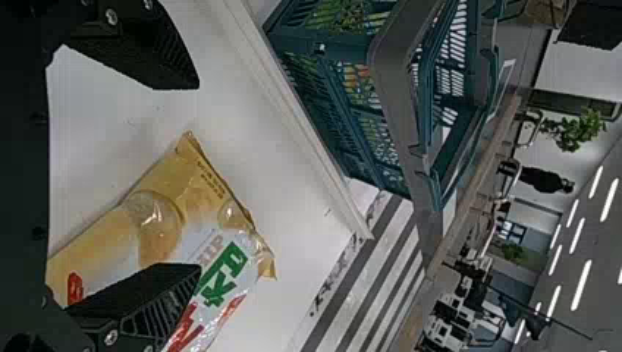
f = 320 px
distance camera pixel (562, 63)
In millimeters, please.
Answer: 8607 millimeters
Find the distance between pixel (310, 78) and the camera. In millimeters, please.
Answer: 326 millimeters
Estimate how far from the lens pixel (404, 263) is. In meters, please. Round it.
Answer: 4.31 meters
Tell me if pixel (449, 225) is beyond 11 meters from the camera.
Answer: no
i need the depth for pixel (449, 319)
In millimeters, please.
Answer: 8074 millimeters
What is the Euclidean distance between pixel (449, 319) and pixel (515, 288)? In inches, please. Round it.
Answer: 252 inches
